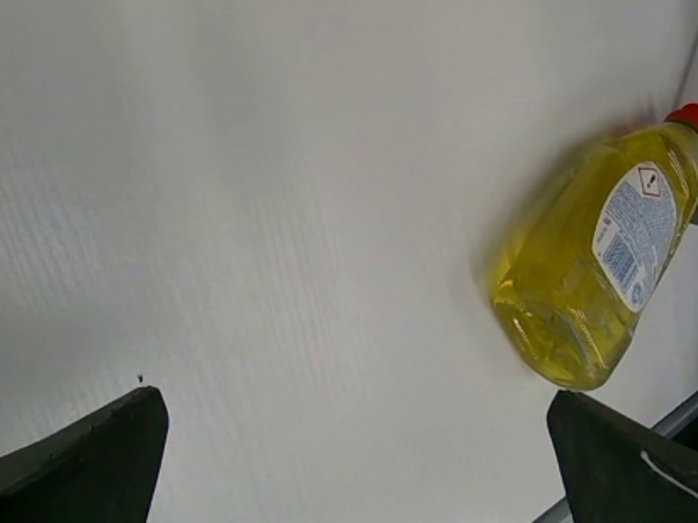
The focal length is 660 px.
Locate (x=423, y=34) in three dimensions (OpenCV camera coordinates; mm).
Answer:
(36, -107, 323)

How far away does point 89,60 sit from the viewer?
231mm

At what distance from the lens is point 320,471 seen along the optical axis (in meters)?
0.29

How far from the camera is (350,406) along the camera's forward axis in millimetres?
298

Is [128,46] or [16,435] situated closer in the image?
[16,435]

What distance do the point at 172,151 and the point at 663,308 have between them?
1.214 feet

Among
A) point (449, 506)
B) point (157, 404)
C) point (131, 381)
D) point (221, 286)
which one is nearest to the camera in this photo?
point (157, 404)

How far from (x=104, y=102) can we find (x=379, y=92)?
0.406 feet

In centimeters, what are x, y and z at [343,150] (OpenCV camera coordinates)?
(-0.2, -4.8, 29.5)

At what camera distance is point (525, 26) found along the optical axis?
1.206 feet

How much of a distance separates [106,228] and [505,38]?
0.23 m

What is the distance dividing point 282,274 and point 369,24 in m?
0.12

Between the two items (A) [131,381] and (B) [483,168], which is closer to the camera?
(A) [131,381]

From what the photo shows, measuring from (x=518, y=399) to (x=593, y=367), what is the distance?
52 mm

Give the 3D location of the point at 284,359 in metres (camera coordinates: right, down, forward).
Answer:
(-0.027, 0.041, 0.277)

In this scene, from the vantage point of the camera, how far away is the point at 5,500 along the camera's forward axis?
0.275 ft

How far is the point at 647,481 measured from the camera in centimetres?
9.8

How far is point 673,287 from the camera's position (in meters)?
0.47

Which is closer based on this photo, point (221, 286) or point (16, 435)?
point (16, 435)

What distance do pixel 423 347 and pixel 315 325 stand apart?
0.217 feet

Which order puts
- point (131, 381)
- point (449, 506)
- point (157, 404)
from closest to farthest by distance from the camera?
point (157, 404) < point (131, 381) < point (449, 506)

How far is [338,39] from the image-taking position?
29.3cm

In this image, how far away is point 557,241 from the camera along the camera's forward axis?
339 mm
